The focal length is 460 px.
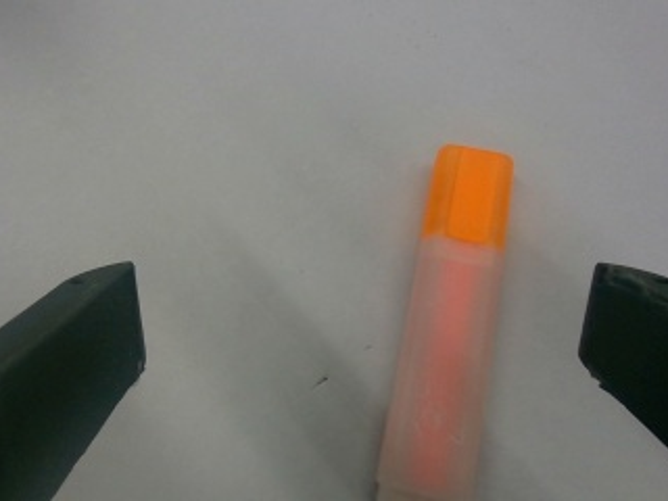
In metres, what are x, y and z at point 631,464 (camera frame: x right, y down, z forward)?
(0.086, 0.062, 0.133)

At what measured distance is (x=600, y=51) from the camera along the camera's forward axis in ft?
0.592

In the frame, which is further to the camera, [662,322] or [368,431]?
[368,431]

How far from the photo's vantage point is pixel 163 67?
185 millimetres

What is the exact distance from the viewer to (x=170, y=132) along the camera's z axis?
0.175m

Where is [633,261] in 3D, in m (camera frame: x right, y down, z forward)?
(0.099, 0.004, 0.152)

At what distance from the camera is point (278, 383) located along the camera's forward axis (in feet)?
0.471

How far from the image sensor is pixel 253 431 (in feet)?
0.458

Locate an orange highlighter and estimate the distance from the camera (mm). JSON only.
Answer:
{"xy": [451, 337], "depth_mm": 132}

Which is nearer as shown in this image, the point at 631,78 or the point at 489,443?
the point at 489,443

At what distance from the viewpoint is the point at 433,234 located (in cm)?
14.2

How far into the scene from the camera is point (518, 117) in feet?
0.563

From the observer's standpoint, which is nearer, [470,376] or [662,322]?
[662,322]

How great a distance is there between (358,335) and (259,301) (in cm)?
3.5

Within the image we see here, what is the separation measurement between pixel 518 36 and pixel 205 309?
0.162 metres

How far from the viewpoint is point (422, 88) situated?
6.98 inches

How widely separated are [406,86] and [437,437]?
0.416 feet

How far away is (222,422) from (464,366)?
0.248 ft
